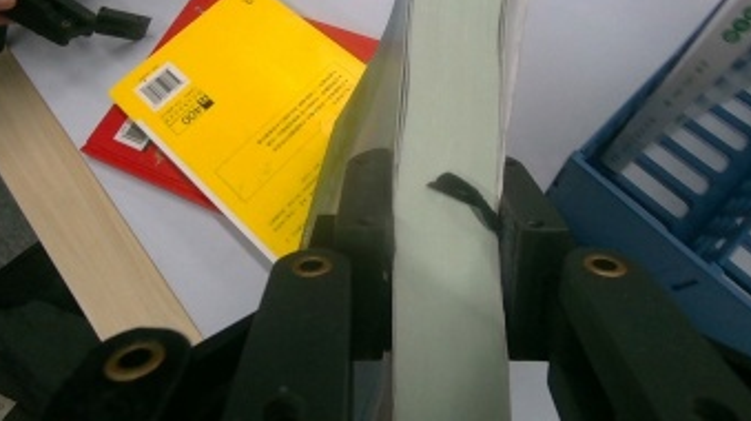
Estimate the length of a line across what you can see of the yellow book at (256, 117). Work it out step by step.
Real size ≈ 14.1 cm
Opposite edges: (193, 179), (333, 42)
Size in the image = sqrt((333 - 193)^2 + (179 - 42)^2) = 196 px
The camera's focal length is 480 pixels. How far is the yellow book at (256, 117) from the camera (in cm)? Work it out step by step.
Distance = focal length * real size / size in the image = 480 * 14.1 / 196 = 34.5 cm
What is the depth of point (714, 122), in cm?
34.7
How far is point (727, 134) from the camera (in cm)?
34.3
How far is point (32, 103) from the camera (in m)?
0.42
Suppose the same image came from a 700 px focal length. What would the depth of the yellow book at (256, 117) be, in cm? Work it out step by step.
Distance = focal length * real size / size in the image = 700 * 14.1 / 196 = 50.4 cm
